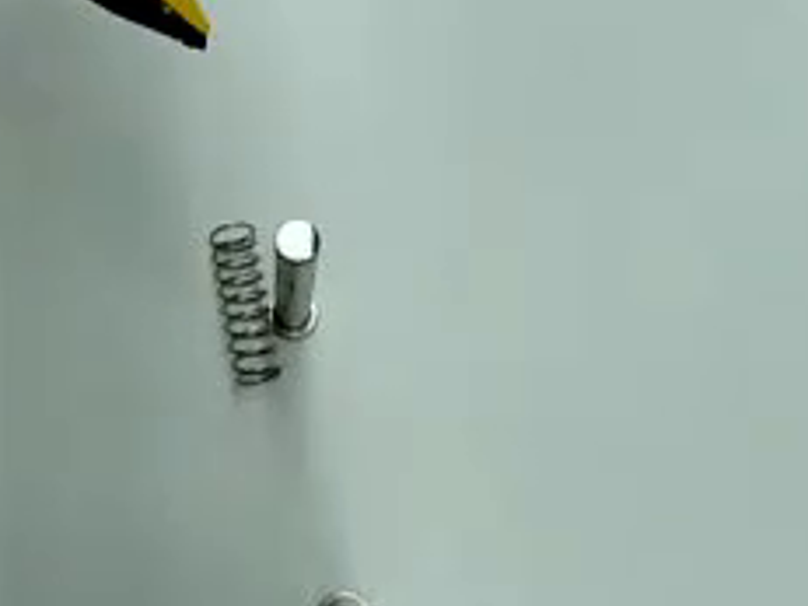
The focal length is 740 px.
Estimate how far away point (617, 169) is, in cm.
27.8
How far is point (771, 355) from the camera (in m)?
0.262
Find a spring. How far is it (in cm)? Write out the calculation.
Location: (236, 267)
Edges: (231, 227), (258, 382)
Size in the image = √((258 - 231)² + (382 - 227)²) = 157 px
True size ≈ 5.3 cm
Depth = focal length · true size / size in the image = 740 · 5.3 / 157 = 25.0 cm
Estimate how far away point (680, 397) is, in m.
0.251
